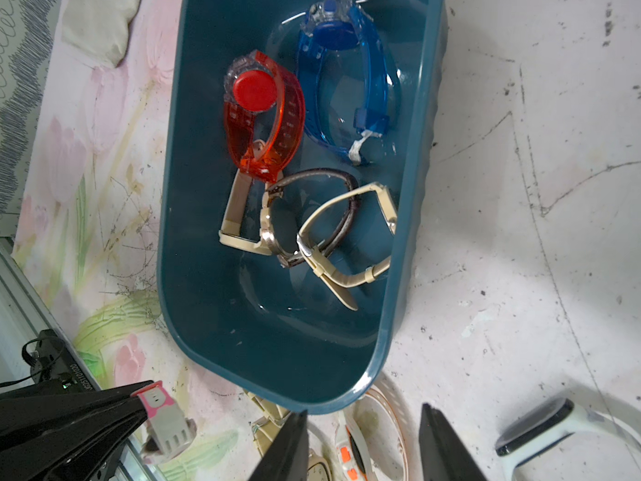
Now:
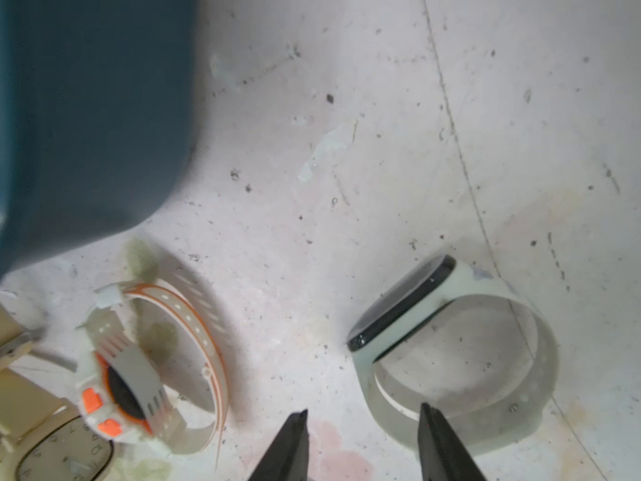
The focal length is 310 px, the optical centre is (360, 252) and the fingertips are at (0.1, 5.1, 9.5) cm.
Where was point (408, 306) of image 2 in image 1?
[540, 431]
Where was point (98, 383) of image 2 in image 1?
[348, 444]
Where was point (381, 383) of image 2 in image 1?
out of view
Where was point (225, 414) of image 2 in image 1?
out of view
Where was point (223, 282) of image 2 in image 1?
[410, 392]
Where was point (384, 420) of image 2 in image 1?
out of view
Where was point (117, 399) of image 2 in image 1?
[355, 457]
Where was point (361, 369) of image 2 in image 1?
[505, 472]
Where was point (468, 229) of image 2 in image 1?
[583, 381]
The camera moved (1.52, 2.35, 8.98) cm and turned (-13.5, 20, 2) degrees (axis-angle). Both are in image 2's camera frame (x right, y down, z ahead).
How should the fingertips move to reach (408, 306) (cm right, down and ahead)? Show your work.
Match in image 1: (540, 431)
Lens distortion: small, but non-square pixels can throw off triangulation
Depth ≈ 9.8 cm
Right of the camera = (x - centre x) · depth / focal length = (408 - 360) · 9.8 / 310 = 1.5 cm
Down from the camera = (y - centre y) · depth / focal length = (306 - 252) · 9.8 / 310 = 1.7 cm
Offset = (right, down, depth) - fingertips = (1.5, 1.7, 9.8) - (0.1, 5.1, 9.5) = (1.4, -3.4, 0.3) cm
Would closing now pinch that exact spot? no
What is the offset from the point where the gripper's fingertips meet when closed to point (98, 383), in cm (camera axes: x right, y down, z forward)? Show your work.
Match in image 1: (348, 444)
Lens distortion: small
Corrected for the turn = (348, 444) rotated by (13.5, -20, -2) degrees = (246, 365)
Parallax in x = 246 - 98 = 148 px
Pixels from centre = 246 - 360 = -114 px
Depth = (focal length · move right - pixels from centre · move ahead) / parallax = (310 · 1.52 - (-114) · 8.98) / 148 = (471.2 - (-1023.72)) / 148 = 1494.92 / 148 = 10.1 cm
Right of the camera ≈ -8.6 cm
Down from the camera ≈ 4.0 cm
Offset = (right, down, depth) - fingertips = (-8.6, 4.0, 10.1) - (0.1, 5.1, 9.5) = (-8.7, -1.1, 0.6) cm
Would closing now pinch that exact spot? no
